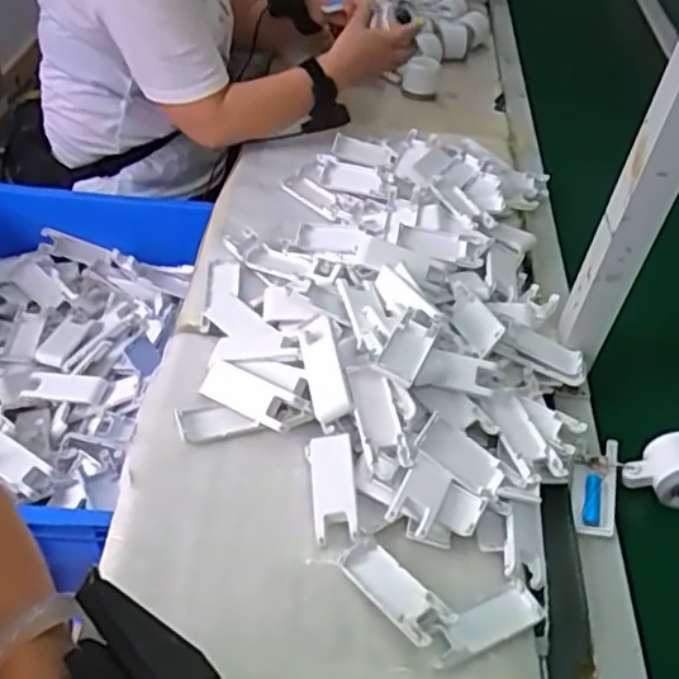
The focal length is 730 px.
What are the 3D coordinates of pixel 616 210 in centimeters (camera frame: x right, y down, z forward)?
(25.0, -11.6, 65.7)

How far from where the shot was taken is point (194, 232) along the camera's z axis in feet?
3.38

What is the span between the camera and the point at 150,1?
3.251 feet

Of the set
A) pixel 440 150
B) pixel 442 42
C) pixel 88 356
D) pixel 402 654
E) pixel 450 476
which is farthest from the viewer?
pixel 442 42

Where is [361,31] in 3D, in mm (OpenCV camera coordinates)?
(31, -432, 1018)

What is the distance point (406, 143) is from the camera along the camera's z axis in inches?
39.73

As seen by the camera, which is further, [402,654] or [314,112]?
[314,112]

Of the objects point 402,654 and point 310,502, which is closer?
point 402,654

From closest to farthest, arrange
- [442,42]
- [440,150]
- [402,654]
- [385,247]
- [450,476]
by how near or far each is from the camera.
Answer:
[402,654]
[450,476]
[385,247]
[440,150]
[442,42]

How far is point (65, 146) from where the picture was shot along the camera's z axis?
1.13 metres

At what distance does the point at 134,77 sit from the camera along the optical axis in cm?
105.0

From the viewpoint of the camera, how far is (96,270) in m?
1.05

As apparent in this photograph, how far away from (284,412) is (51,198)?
0.59 metres

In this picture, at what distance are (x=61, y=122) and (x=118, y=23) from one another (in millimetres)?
186

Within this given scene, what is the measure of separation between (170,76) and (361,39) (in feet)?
0.91

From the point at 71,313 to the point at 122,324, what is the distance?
0.08m

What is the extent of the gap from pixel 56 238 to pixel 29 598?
0.82 meters

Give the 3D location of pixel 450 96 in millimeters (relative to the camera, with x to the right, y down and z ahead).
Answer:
(183, -401, 1203)

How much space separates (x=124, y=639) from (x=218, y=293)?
0.53m

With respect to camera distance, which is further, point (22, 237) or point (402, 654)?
point (22, 237)

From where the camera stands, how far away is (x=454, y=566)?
62.3cm

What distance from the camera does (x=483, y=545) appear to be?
635 mm

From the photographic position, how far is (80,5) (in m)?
1.01
